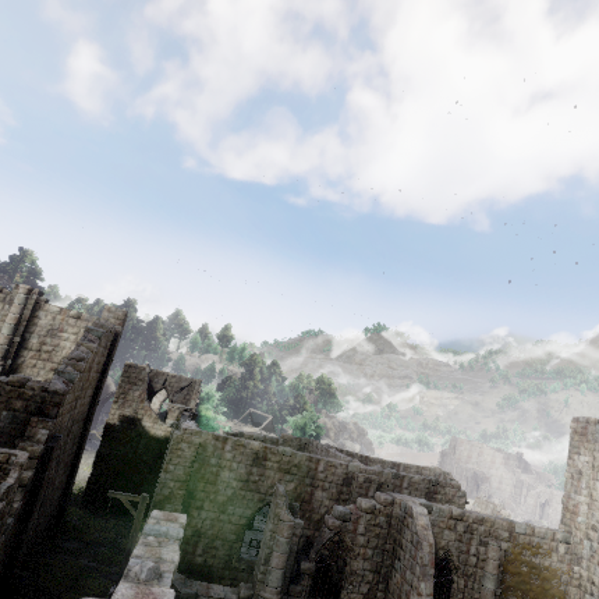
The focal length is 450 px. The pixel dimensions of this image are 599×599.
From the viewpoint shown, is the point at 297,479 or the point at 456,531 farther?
the point at 297,479

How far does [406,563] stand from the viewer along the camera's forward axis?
1743 centimetres

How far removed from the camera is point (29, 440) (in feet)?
56.2

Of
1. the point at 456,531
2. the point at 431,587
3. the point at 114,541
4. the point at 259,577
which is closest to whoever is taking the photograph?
the point at 431,587

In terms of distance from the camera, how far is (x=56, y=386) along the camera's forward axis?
18.3 meters

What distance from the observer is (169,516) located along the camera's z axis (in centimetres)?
971

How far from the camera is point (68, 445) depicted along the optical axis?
23.5 metres

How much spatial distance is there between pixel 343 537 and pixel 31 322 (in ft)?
70.6

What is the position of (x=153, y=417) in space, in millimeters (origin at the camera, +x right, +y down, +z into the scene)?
(-11207, 9327, 34321)

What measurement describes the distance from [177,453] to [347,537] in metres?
8.89

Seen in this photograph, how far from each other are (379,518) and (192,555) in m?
9.17

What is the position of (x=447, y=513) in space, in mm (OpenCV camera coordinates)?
(6971, 10116, 19876)

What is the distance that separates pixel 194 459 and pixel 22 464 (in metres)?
8.99

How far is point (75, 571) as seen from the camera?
1952 cm

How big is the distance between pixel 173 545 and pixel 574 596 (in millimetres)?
22178

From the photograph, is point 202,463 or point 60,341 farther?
point 60,341

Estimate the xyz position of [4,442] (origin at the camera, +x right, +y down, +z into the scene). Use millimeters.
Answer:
(-11503, 5706, 17512)

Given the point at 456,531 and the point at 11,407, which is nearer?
the point at 11,407

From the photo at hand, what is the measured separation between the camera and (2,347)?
1014 inches

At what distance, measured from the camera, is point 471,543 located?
1980 cm

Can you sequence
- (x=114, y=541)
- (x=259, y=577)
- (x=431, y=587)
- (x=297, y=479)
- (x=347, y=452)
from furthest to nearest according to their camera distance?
(x=347, y=452)
(x=114, y=541)
(x=297, y=479)
(x=259, y=577)
(x=431, y=587)

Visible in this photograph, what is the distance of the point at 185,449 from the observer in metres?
21.4

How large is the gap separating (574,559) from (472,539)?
564 cm
